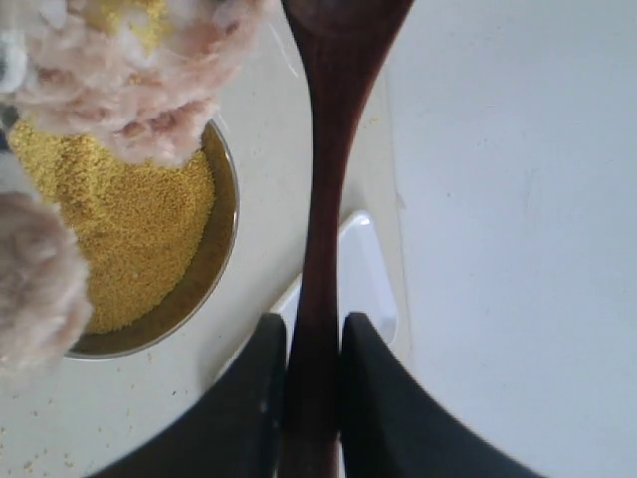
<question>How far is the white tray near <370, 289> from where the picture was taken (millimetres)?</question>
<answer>569 millimetres</answer>
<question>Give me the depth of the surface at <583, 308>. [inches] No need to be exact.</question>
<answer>20 inches</answer>
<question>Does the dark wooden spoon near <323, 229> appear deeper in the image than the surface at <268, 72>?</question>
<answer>no</answer>
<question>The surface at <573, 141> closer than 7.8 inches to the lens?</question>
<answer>no</answer>
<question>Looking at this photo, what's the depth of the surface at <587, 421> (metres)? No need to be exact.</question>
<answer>0.55 metres</answer>
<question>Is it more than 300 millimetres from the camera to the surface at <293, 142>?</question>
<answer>yes</answer>
